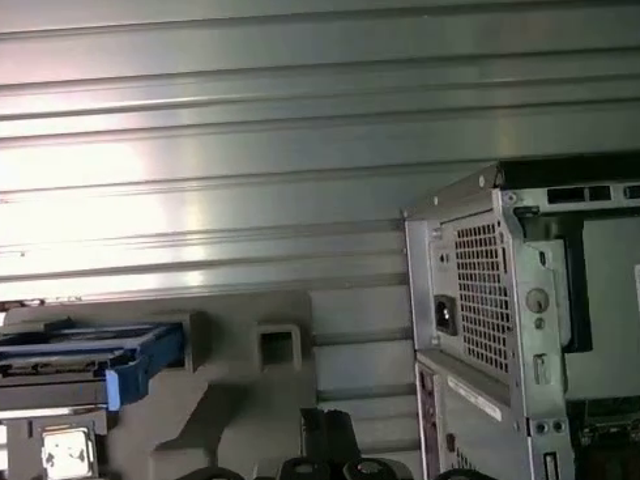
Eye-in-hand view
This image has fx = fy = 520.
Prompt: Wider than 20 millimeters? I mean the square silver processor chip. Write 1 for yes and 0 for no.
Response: 1

